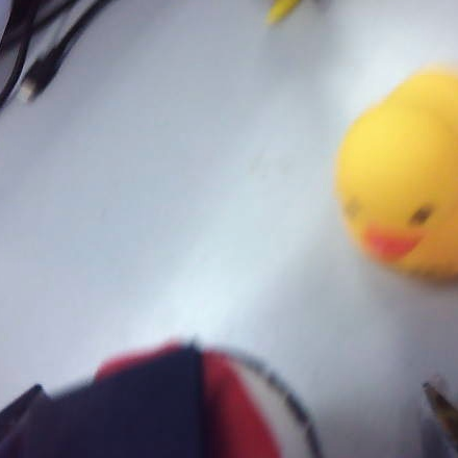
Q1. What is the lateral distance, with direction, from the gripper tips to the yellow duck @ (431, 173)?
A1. 0.038 metres to the right, roughly.

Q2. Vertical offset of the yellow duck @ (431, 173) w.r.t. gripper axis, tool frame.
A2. 0.040 metres up in the wrist view.

